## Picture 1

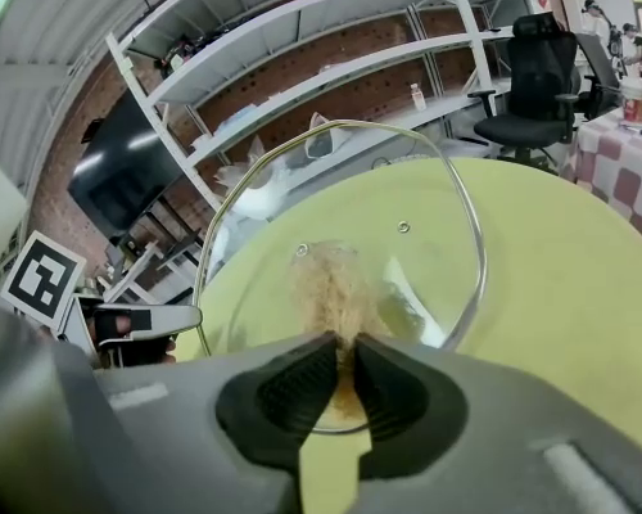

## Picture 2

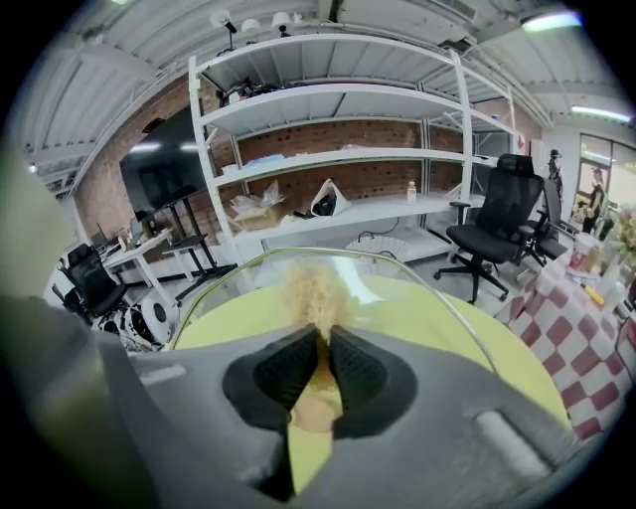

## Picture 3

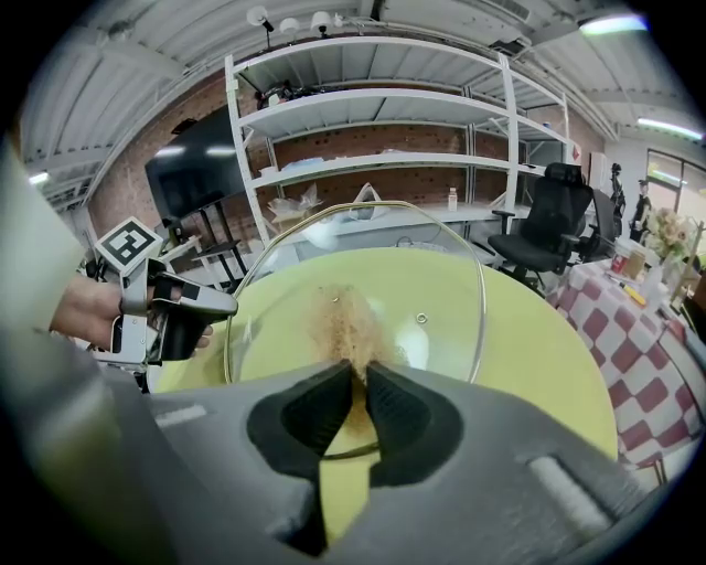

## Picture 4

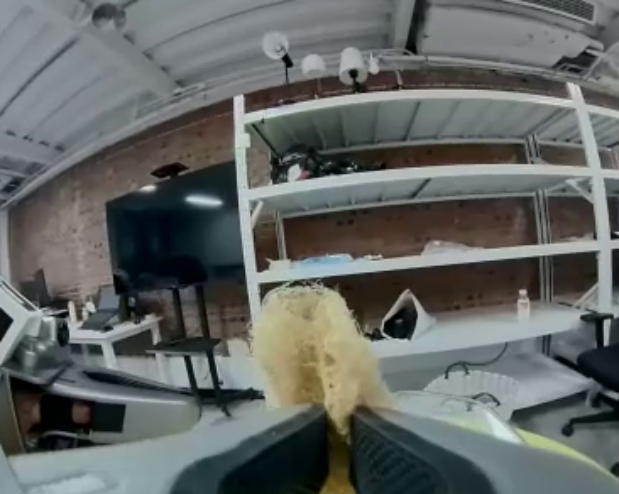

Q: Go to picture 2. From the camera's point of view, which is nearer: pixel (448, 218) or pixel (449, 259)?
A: pixel (449, 259)
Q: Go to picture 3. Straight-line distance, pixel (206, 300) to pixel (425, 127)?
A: 82.6 in
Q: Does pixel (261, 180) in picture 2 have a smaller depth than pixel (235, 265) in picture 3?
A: yes
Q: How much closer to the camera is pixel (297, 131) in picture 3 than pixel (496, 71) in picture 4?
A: 19.9 in
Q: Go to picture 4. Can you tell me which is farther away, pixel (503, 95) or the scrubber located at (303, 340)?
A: pixel (503, 95)
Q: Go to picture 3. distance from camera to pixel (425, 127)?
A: 50.6 in
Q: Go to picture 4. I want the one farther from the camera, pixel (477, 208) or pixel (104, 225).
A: pixel (104, 225)
